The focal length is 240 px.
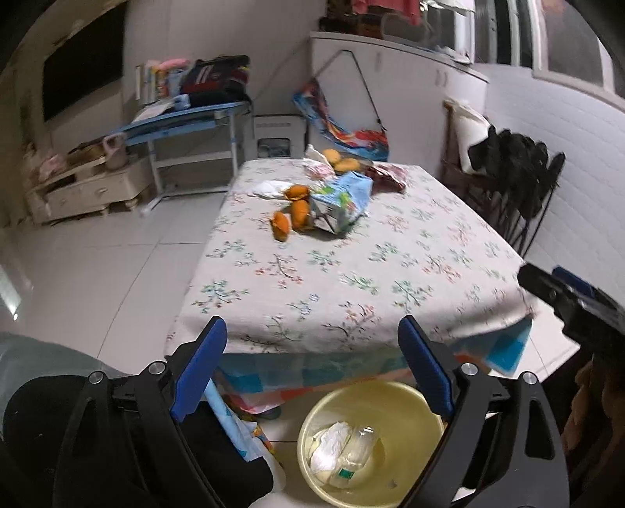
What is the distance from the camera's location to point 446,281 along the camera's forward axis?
0.26m

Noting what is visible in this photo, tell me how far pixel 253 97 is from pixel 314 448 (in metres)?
1.71

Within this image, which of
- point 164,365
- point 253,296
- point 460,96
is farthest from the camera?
point 460,96

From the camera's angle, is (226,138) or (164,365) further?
(226,138)

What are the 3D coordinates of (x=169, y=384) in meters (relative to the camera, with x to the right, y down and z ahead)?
(-0.047, 0.043, 0.061)

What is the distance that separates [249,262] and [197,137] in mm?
1487

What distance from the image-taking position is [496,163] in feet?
2.88

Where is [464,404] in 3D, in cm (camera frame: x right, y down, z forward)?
(4.4, 4.3, 4.9)

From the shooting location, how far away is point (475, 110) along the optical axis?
1121 millimetres

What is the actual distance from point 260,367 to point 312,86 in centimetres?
130.2

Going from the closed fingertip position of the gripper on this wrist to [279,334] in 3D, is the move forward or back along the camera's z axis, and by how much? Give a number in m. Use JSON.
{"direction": "forward", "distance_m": 0.085}

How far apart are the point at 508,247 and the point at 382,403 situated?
1.168ft

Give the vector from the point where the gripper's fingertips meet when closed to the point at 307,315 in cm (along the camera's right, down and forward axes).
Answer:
(-0.3, 2.2, 8.7)

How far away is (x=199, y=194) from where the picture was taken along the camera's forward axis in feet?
4.77

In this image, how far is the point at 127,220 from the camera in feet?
3.92

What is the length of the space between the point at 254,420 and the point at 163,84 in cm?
175.4

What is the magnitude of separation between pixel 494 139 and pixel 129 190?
2.12 meters

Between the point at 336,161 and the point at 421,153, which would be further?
the point at 421,153

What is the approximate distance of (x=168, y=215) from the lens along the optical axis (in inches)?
48.60

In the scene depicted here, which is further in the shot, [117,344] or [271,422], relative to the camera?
[117,344]

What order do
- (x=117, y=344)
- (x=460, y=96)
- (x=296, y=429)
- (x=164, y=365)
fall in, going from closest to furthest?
1. (x=164, y=365)
2. (x=296, y=429)
3. (x=117, y=344)
4. (x=460, y=96)

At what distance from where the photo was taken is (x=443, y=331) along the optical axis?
0.776ft

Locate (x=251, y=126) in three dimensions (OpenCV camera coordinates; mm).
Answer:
(-335, -718, 1196)

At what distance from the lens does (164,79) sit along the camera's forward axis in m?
1.00

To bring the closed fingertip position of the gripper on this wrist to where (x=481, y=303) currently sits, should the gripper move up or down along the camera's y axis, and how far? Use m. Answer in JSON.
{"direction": "down", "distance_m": 0.024}

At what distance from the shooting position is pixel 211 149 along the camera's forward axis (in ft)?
4.54

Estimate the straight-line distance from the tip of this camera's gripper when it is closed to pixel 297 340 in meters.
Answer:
0.10
